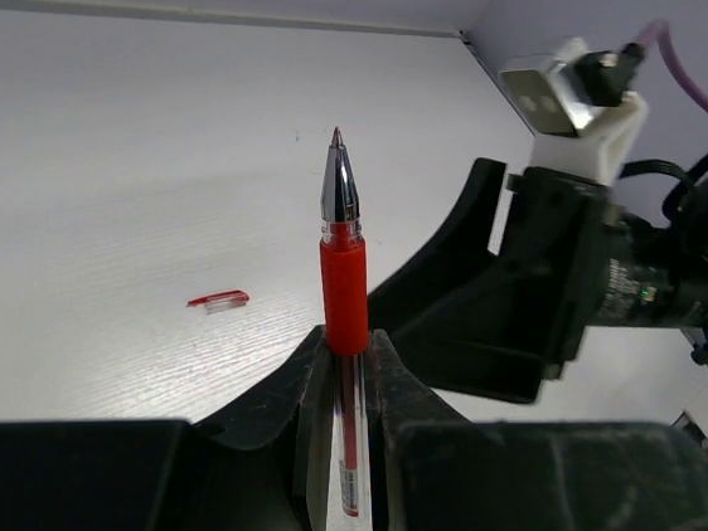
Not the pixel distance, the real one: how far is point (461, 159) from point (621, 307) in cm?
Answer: About 50.3 centimeters.
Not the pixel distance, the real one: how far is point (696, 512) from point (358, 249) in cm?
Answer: About 8.7 centimeters.
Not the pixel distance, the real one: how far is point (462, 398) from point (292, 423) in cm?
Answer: About 43.5 centimeters.
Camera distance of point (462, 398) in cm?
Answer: About 48.3 centimeters.
